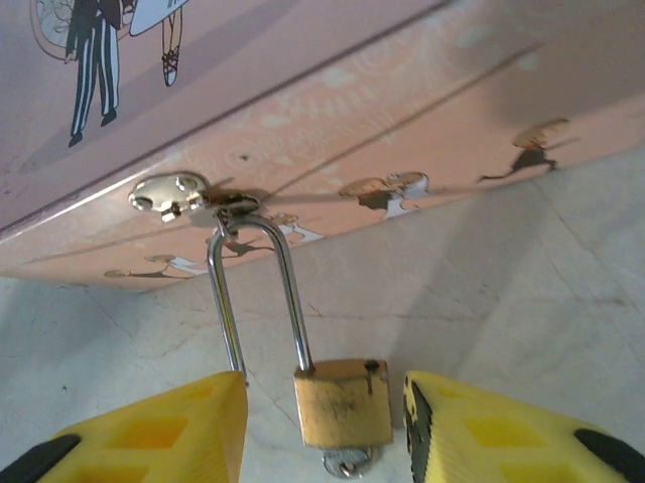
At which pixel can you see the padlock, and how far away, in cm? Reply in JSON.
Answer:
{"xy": [343, 403], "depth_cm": 12.3}

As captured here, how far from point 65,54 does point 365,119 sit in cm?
10.7

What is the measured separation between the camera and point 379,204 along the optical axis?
132 mm

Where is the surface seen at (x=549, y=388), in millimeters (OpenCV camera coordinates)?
(68, 43, 114)

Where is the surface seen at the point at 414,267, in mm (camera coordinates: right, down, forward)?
(35, 9, 142)

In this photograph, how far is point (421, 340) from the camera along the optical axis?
0.135 metres

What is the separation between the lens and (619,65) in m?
0.078

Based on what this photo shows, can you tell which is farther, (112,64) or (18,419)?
(18,419)

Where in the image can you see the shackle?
(292, 292)

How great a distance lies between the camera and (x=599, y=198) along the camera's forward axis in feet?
0.388

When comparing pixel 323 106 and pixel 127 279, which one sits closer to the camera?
pixel 323 106

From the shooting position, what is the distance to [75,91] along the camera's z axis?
0.382 ft

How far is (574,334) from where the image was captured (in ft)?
0.374

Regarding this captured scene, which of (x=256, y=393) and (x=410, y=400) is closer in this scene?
(x=410, y=400)

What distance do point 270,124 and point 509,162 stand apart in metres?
0.074

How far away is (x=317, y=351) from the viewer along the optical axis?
15.3cm

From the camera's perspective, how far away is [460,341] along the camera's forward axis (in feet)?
0.423

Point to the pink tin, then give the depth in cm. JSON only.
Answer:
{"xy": [302, 60], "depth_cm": 7.3}

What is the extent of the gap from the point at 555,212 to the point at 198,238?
0.118 metres

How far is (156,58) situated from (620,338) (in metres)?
0.144
